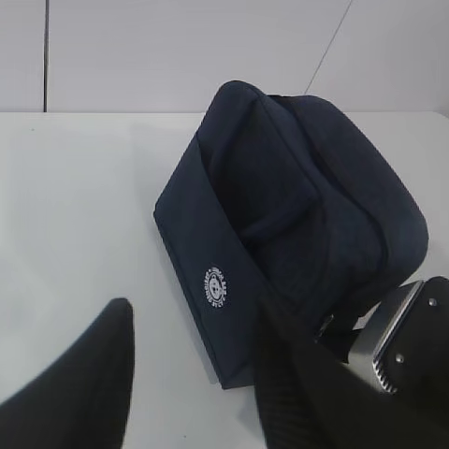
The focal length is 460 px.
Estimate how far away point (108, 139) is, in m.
0.581
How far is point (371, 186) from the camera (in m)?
0.341
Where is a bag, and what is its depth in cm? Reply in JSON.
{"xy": [282, 208], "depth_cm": 33.6}
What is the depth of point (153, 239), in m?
0.491
